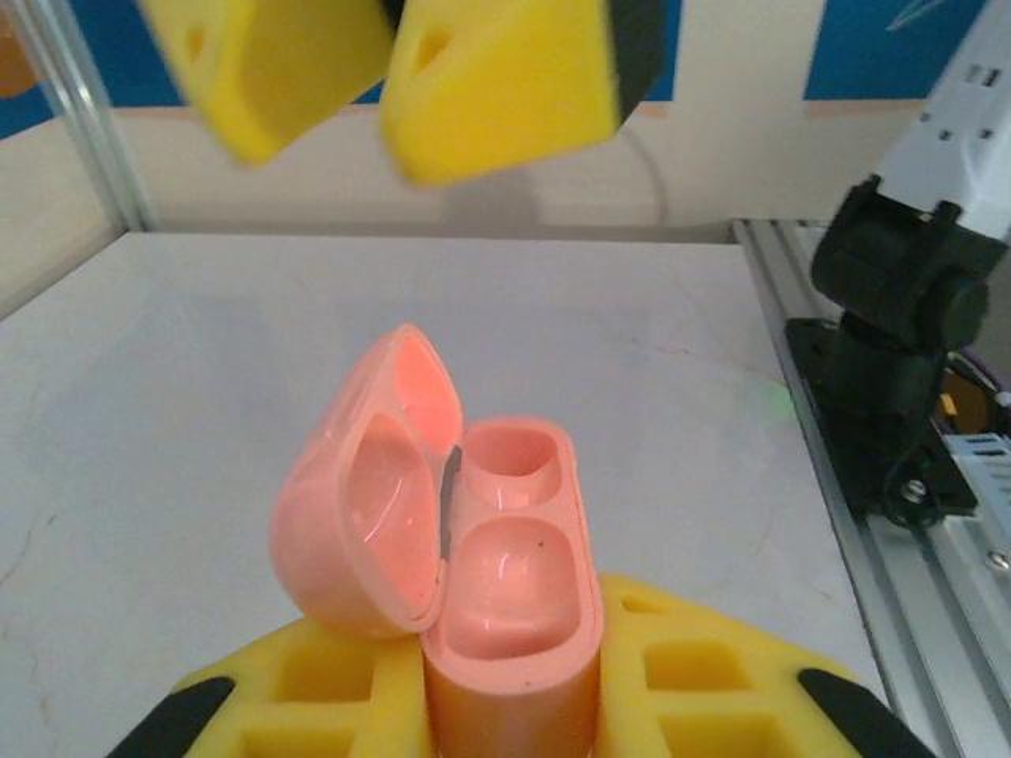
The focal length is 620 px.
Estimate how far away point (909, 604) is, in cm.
31.8
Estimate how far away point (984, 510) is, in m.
0.360
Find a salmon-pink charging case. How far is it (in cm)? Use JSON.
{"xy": [485, 572], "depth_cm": 7.8}
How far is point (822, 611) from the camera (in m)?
0.317
